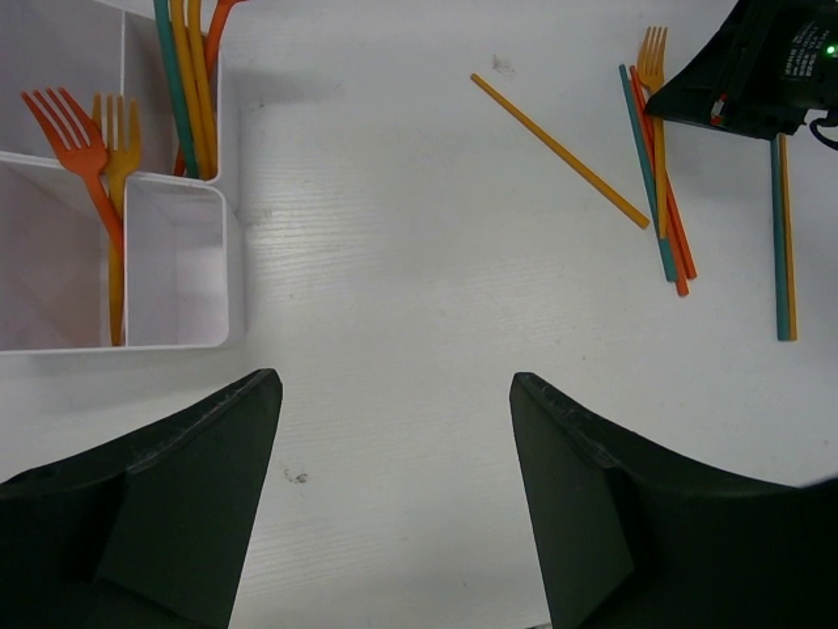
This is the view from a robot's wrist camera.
Q: how much further forward from the fingertips to the white compartmented plastic box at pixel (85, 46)
Report lengths in millimetres.
A: 237
Q: The orange stick at pixel (678, 241) sits on which side of the fingers, left or right?
A: right
Q: The white compartmented plastic box, relative to the gripper: left side or right side?
A: left
Q: How far is the orange stick at pixel (678, 241) from me, looking through this camera, in millimetres?
A: 421
